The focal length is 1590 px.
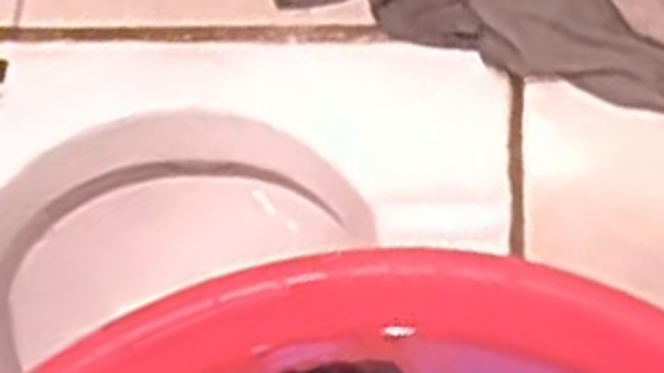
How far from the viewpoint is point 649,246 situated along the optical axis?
93.3 cm

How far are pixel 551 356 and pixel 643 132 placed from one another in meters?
0.27

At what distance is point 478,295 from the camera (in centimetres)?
73.8

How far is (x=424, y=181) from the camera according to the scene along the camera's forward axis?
37.98 inches

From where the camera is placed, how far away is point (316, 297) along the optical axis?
0.75 meters

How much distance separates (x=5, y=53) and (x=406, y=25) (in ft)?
0.86

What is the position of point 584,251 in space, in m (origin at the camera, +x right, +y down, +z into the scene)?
(0.150, 0.039, 0.938)

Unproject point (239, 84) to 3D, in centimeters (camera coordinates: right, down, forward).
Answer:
(-5.8, -6.5, 101.9)

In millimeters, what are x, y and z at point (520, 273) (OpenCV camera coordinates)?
(88, 40, 736)

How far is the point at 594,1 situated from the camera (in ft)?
3.25

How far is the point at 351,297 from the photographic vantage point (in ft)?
2.45

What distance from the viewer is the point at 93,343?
75.1 centimetres

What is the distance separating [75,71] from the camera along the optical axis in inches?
41.13

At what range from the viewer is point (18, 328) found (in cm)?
106.2
